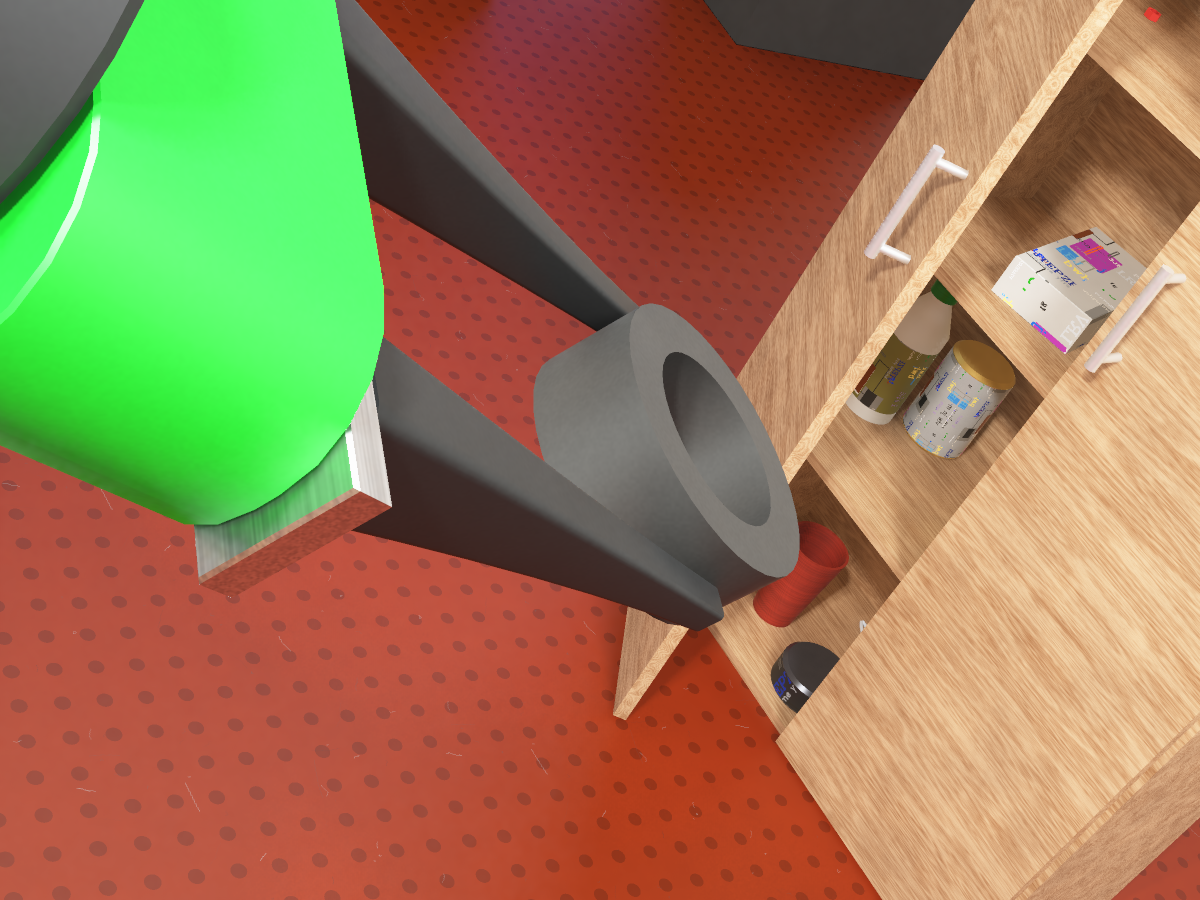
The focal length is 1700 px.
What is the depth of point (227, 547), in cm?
18.2
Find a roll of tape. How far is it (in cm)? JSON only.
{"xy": [646, 457], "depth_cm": 25.6}
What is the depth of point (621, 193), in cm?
244.5
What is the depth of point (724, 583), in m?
0.27
